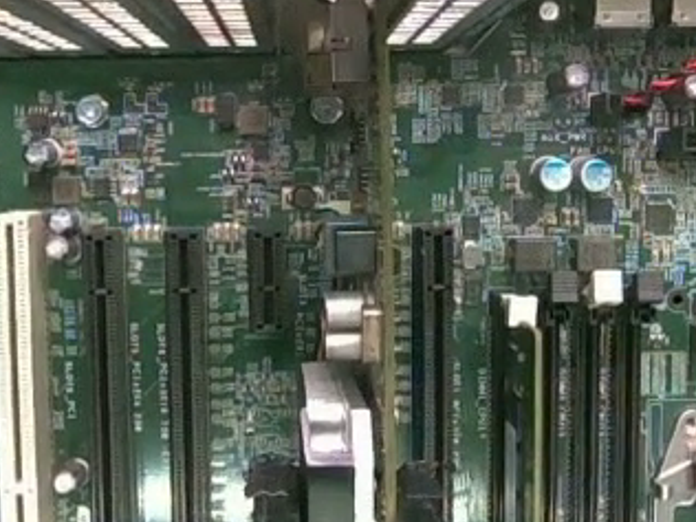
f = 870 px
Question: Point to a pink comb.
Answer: I don't see the pink comb anywhere in the frame.

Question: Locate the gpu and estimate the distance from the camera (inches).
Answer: 342,505, 5.6 in

